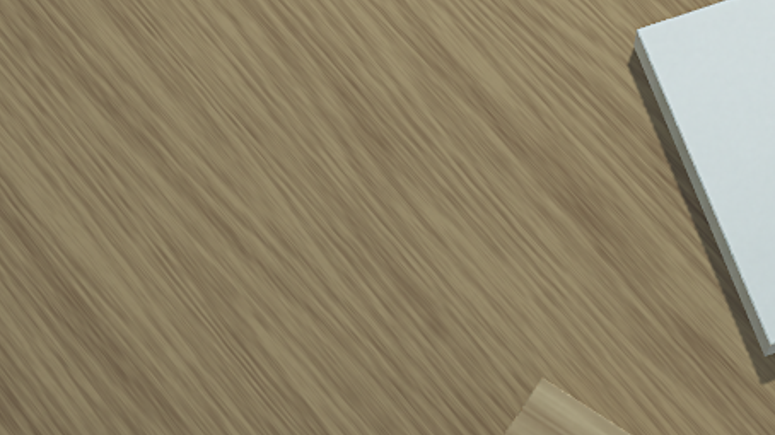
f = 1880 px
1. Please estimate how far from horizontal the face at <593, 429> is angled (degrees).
0°.
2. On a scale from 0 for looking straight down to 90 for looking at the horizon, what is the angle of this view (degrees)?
20°.
